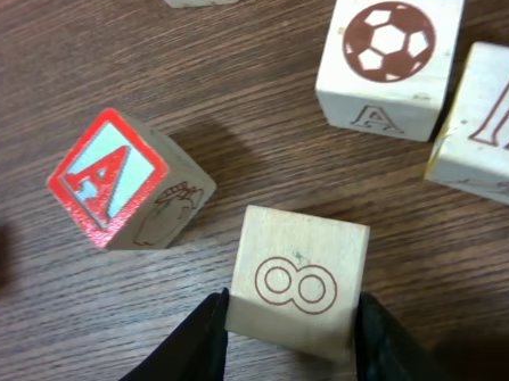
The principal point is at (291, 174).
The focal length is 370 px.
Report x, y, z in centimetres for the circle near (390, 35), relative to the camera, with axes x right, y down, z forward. (2.5, -3.5, 9.2)
